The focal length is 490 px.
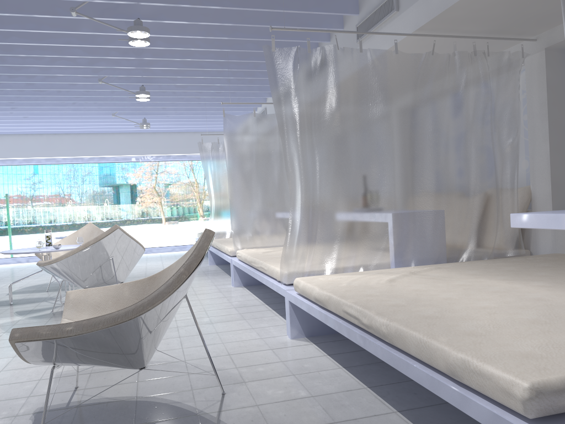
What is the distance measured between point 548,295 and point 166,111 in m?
6.87

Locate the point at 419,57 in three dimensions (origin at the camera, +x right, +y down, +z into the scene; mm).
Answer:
(953, -1076, 3402)

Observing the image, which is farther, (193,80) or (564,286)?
(193,80)

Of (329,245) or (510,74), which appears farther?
(510,74)

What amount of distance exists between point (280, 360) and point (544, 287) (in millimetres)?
1365

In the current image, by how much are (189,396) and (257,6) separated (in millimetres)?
3074

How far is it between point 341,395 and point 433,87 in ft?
7.34

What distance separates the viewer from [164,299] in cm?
185

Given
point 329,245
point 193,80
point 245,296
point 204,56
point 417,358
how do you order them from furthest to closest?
point 193,80 → point 204,56 → point 245,296 → point 329,245 → point 417,358

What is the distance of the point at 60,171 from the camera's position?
11089 mm

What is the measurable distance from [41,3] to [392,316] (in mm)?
3711

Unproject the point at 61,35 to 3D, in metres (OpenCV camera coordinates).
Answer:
(-2.07, -1.65, 4.58)

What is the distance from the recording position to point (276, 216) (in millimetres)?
5382

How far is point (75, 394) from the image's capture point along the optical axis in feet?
7.64

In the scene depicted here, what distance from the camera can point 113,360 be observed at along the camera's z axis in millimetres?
1878

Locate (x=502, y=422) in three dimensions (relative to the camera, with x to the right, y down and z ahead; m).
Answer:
(0.54, 0.52, 1.20)

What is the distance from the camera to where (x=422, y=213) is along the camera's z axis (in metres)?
3.42

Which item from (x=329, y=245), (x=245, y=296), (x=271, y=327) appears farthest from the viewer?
(x=245, y=296)

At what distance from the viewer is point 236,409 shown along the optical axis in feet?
6.75

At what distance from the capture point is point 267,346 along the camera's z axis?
9.65 ft

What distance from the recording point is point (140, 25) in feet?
12.5

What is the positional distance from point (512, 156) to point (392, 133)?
101cm
